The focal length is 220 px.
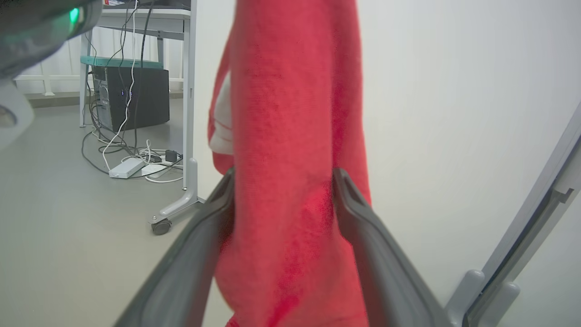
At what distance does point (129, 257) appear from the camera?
704 mm

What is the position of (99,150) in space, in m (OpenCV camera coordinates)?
(-1.194, -0.075, 1.368)

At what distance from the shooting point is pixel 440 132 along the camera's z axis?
0.50 m

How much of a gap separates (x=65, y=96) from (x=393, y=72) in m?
3.06

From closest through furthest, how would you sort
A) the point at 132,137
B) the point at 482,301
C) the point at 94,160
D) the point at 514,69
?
the point at 514,69, the point at 482,301, the point at 94,160, the point at 132,137

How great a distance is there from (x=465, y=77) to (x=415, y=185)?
10.37 inches

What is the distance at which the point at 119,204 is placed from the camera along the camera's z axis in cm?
93.0

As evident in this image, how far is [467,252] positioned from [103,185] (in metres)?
1.44

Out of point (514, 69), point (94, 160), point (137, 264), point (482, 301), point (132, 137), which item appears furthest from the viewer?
point (132, 137)

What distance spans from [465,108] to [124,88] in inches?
77.50

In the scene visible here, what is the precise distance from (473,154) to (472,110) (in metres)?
0.10

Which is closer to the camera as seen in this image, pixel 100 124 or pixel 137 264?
pixel 137 264

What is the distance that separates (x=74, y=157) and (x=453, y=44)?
178.1 cm

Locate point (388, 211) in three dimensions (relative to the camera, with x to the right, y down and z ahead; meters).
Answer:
(0.273, 0.137, 0.604)

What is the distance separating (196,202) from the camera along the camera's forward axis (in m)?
0.95

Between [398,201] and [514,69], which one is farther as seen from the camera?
[398,201]

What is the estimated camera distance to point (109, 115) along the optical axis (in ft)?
5.12

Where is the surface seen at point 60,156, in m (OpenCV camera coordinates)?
(-1.326, -0.034, 1.232)

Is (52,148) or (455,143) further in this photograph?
(52,148)

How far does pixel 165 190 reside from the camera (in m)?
1.08

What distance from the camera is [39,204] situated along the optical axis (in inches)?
33.35

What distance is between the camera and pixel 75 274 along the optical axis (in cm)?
61.5

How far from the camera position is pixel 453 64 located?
45.4 centimetres
